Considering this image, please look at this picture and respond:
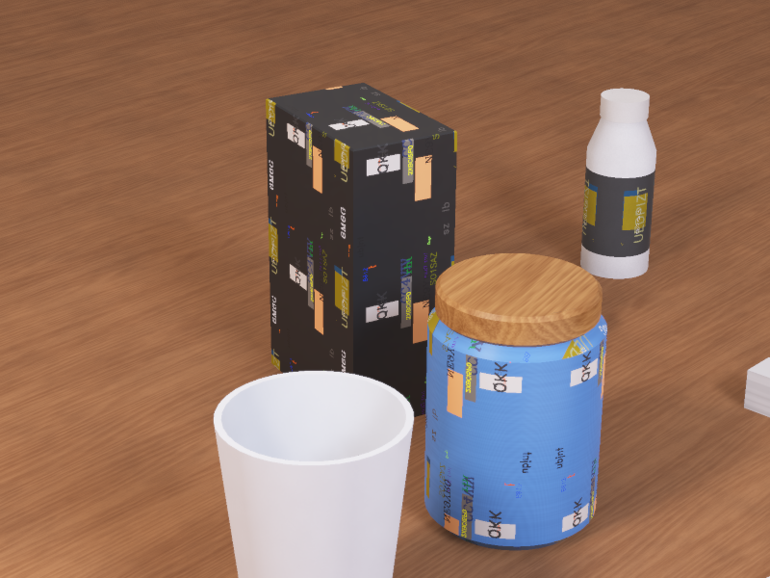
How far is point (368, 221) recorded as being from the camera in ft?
2.841

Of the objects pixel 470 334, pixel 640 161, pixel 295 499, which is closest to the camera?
pixel 295 499

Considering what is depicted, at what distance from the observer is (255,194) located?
4.052 ft

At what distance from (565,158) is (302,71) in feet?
0.997

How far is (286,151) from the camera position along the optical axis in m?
0.912

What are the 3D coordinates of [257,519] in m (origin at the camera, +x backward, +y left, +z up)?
(-0.676, 0.050, -0.090)

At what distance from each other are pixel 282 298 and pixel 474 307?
210 millimetres

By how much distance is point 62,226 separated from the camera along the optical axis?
3.856ft

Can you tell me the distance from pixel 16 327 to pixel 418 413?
0.261 meters

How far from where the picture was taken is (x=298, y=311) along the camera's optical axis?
3.080 feet

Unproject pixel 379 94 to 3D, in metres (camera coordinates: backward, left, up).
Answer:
(-0.928, 0.003, 0.104)

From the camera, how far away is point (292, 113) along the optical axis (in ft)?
2.948

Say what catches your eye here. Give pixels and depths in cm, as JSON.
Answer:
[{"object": "box", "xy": [357, 233], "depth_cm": 86.5}, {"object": "jar", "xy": [514, 400], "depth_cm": 77.0}]

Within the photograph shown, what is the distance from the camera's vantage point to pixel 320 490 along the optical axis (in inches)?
26.00

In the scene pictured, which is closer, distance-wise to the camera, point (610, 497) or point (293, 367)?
point (610, 497)

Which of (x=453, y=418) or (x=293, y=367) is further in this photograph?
(x=293, y=367)

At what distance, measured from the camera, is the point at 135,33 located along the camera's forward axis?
162.0 cm

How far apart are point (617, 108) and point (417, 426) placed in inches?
10.45
